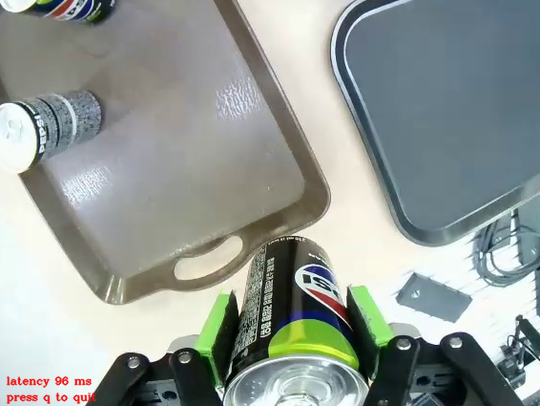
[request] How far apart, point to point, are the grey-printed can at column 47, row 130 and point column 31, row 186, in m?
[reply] From the grey-printed can at column 47, row 130 to point column 31, row 186 it is 0.149 m.
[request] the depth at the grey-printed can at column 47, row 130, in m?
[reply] The picture puts the grey-printed can at column 47, row 130 at a depth of 0.210 m.
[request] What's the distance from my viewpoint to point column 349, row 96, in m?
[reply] Measured from the camera, point column 349, row 96 is 0.296 m away.
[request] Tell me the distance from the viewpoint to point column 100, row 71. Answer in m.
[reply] Point column 100, row 71 is at a depth of 0.291 m.
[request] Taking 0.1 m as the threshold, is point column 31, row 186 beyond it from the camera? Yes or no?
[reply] yes
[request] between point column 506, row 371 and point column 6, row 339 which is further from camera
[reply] Between point column 506, row 371 and point column 6, row 339, the one lying at greater depth is point column 506, row 371.
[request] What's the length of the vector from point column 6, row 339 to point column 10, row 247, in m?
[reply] The real-world distance between point column 6, row 339 and point column 10, row 247 is approximately 0.212 m.
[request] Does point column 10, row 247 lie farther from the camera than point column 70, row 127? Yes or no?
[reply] yes
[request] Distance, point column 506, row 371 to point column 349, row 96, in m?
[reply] From point column 506, row 371 to point column 349, row 96 it is 0.762 m.
